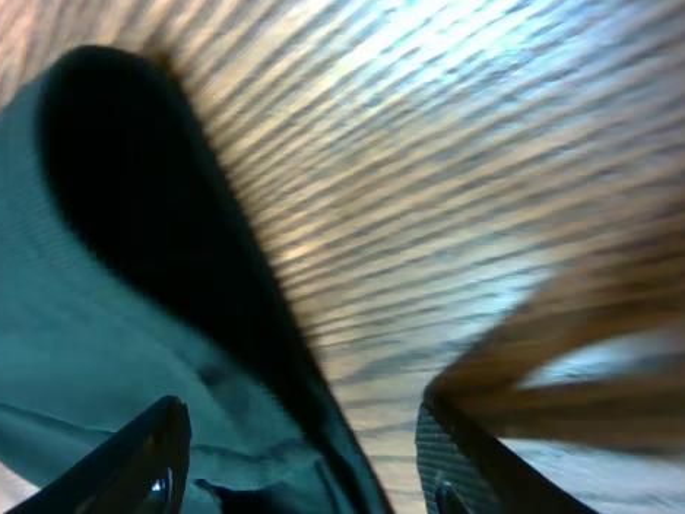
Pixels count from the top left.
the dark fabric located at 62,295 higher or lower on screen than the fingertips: Higher.
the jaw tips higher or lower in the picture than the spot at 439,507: Higher.
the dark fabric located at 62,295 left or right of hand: Left.
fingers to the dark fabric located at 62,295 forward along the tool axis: 3.0 cm.
